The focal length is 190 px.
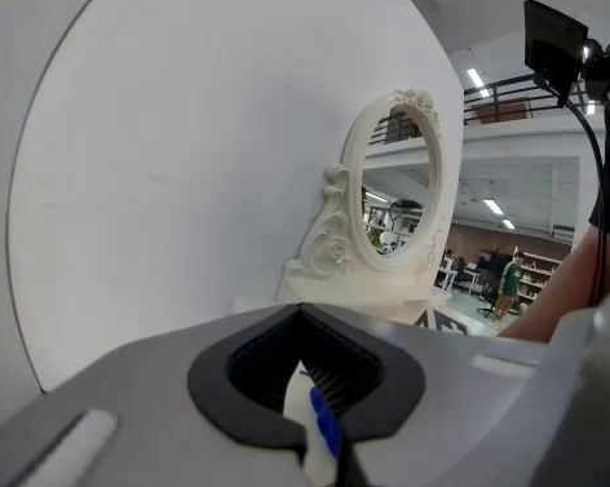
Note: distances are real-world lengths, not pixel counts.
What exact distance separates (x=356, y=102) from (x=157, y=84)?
568 millimetres

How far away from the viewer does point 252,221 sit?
1.582ft

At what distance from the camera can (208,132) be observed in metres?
0.38

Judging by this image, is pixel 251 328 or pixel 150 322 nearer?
pixel 251 328

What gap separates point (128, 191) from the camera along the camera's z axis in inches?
13.29

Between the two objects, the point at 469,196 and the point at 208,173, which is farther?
the point at 469,196

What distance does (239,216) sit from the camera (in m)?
0.47

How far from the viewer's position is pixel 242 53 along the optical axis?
0.34 meters

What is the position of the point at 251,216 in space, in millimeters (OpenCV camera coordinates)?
(-135, -67, 478)

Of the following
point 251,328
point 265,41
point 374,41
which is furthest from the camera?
point 374,41

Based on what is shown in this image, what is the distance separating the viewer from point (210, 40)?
296 mm

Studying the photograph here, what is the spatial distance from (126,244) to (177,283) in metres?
0.16

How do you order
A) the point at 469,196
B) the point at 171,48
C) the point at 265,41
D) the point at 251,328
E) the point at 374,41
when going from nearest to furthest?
the point at 251,328
the point at 171,48
the point at 265,41
the point at 374,41
the point at 469,196

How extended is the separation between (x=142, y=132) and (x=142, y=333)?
0.52m

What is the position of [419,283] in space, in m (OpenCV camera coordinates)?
(0.511, 0.193, 0.821)

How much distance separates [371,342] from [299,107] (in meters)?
0.55

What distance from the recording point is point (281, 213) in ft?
1.67

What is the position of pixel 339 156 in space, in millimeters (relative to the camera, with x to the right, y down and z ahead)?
(104, -256, 539)

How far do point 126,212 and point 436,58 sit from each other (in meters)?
1.46

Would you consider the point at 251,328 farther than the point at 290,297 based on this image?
No

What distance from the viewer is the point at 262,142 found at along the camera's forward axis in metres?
0.44

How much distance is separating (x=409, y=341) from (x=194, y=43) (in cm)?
64.7

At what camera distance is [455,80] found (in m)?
0.75
